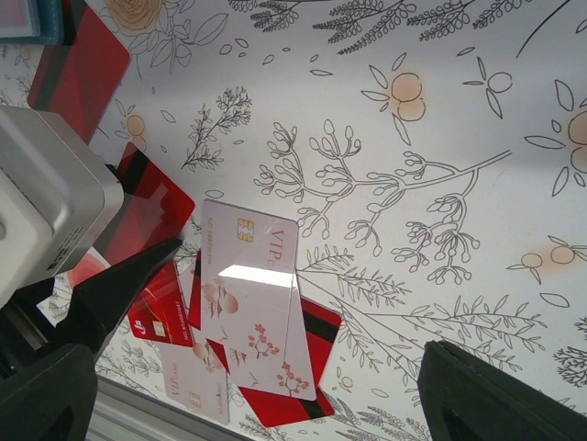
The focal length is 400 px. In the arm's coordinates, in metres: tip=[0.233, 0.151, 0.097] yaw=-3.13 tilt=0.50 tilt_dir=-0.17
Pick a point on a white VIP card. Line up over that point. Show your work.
White VIP card: pixel (249, 238)
Going straight down, the gripper lands at: (364, 235)
Gap right in the image ≈ -0.057 m
Gap up in the image ≈ -0.011 m
Image right, in the arm's axes = (cos(yaw), sin(yaw)) = (cos(-3.13), sin(-3.13)) = (-1.000, -0.012)
Image up, in the arm's axes = (-sin(yaw), cos(yaw)) = (0.012, -1.000)
Move = gap right · image right + gap up · image up = -0.057 · (-1.000, -0.012) + (-0.011) · (0.012, -1.000) = (0.057, 0.012) m
Target = tip + move = (0.233, 0.151) + (0.057, 0.012) = (0.290, 0.163) m
Distance to move = √(0.057² + 0.012²) = 0.058 m
Lined up before the move (within 0.02 m)? 0.058 ≥ 0.02, so no
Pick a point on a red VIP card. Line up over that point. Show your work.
Red VIP card: pixel (80, 73)
Going straight down, the gripper lands at: (364, 235)
Gap right in the image ≈ -0.163 m
Gap up in the image ≈ 0.070 m
Image right, in the arm's axes = (cos(yaw), sin(yaw)) = (cos(-3.13), sin(-3.13)) = (-1.000, -0.012)
Image up, in the arm's axes = (-sin(yaw), cos(yaw)) = (0.012, -1.000)
Move = gap right · image right + gap up · image up = -0.163 · (-1.000, -0.012) + 0.070 · (0.012, -1.000) = (0.164, -0.068) m
Target = tip + move = (0.233, 0.151) + (0.164, -0.068) = (0.397, 0.083) m
Distance to move = √(0.164² + (-0.068)²) = 0.178 m
Lined up before the move (within 0.02 m)? 0.178 ≥ 0.02, so no
